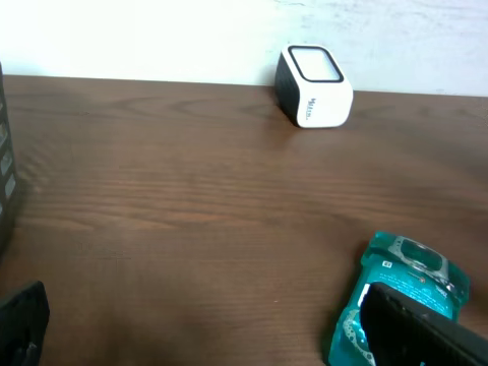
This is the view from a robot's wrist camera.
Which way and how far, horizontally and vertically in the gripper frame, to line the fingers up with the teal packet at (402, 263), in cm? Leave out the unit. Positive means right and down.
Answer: (15.4, 9.4)
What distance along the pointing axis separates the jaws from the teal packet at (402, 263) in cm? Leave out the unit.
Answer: 12.9
